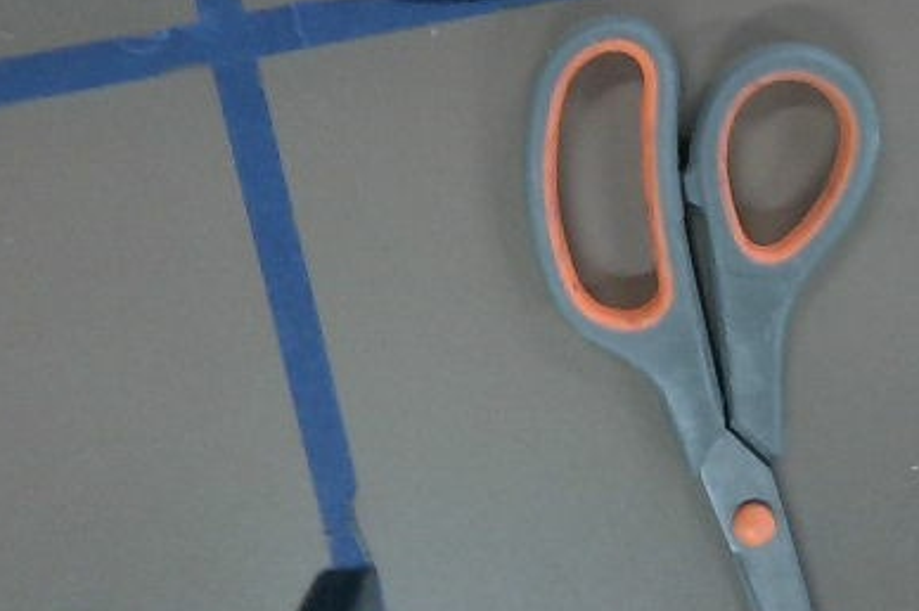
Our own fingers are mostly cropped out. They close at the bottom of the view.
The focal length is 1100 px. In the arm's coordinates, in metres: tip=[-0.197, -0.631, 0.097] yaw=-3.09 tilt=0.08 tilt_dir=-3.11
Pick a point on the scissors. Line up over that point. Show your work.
Scissors: pixel (692, 358)
Where the gripper would land: (648, 392)
Error right in the image ≈ 0.009 m
Error up in the image ≈ 0.009 m
Image right, in the arm's axes = (cos(yaw), sin(yaw)) = (cos(-3.09), sin(-3.09)) = (-0.999, -0.052)
Image up, in the arm's axes = (-sin(yaw), cos(yaw)) = (0.052, -0.999)
Move = error right × image right + error up × image up = 0.009 × (-0.999, -0.052) + 0.009 × (0.052, -0.999) = (-0.009, -0.009) m
New position = tip + move = (-0.197, -0.631) + (-0.009, -0.009) = (-0.206, -0.640) m
Length of the move = √((-0.009)² + (-0.009)²) = 0.013 m
Lined up before moving (within 0.02 m)? 0.013 < 0.02, so yes
